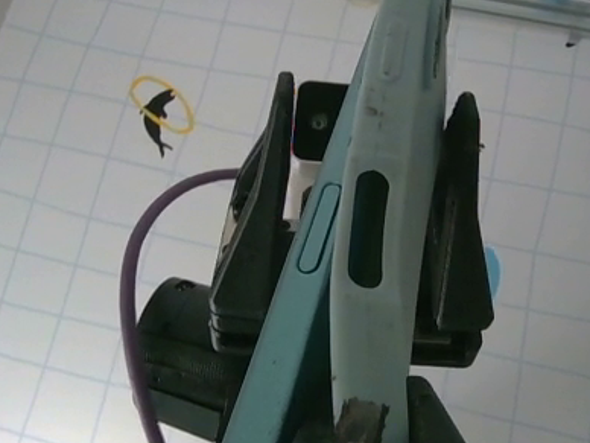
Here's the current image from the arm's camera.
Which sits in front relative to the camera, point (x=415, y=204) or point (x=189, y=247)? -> Point (x=415, y=204)
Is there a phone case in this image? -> Yes
